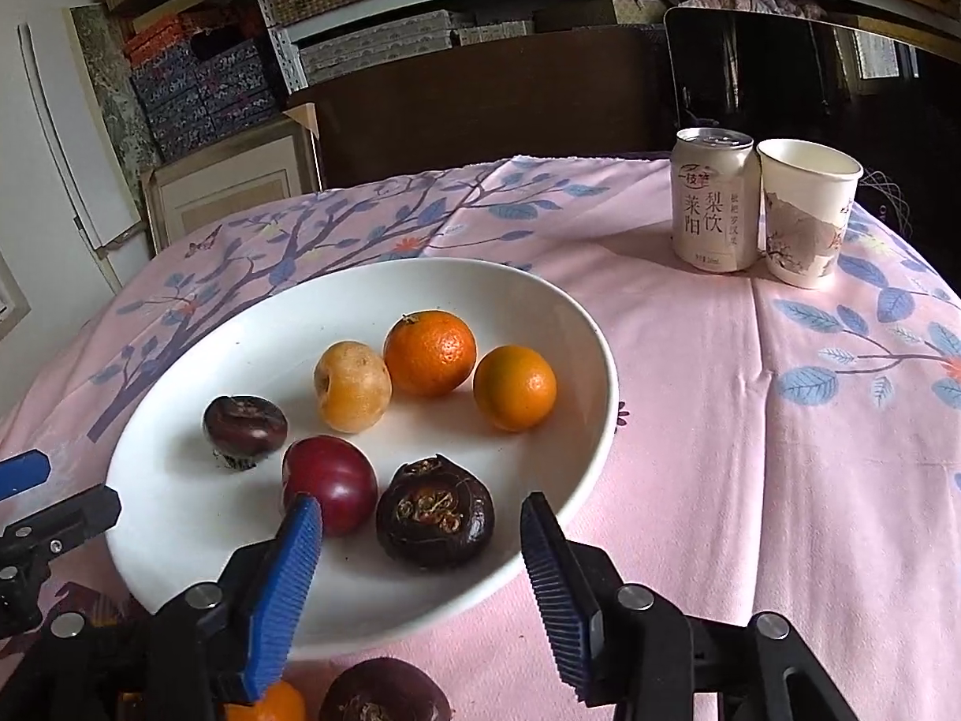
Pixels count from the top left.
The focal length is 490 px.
(1) From the camera's angle, does the big orange at pixel (430, 347) head right if it's pushed away from the paper cup? Answer in JSON.
Solution: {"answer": "no"}
(2) If the picture were mirrored top-to-bottom, would the paper cup then sit nearer the bottom edge than the big orange at pixel (430, 347)? Answer in JSON.
Solution: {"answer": "yes"}
(3) If rows were numbered upward starting from the bottom edge, which of the big orange at pixel (430, 347) or the paper cup would be in a lower-numbered row? Answer in JSON.
Solution: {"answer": "the big orange"}
(4) If you walked around to the far side and faced the camera, would the paper cup be on your right or left relative to the big orange at pixel (430, 347)? Answer in JSON.
Solution: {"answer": "left"}
(5) Would someone who claims the white plate at pixel (189, 511) lies right of the image centre be mistaken? Answer in JSON.
Solution: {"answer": "yes"}
